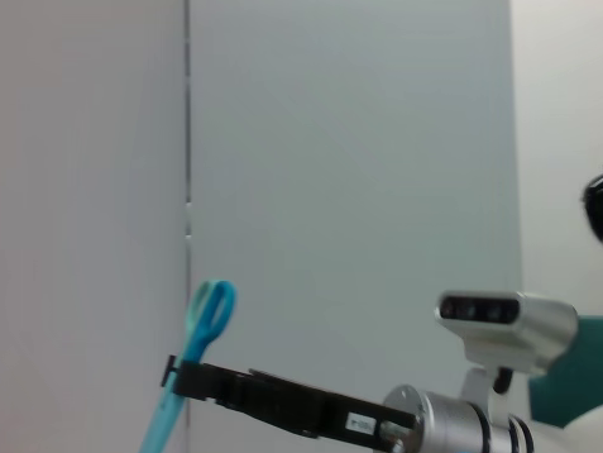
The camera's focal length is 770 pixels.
Comparing how far the spot at pixel x=20, y=33 and the spot at pixel x=142, y=168 are from the camera, the farther is the spot at pixel x=142, y=168.
Along the camera's viewing axis, the spot at pixel x=154, y=248 is 887 mm out.
Of the spot at pixel x=148, y=53 and the spot at pixel x=85, y=52, the camera is closer to the spot at pixel x=85, y=52.
In this image, the depth of the spot at pixel x=276, y=295 is roughly 937 mm.
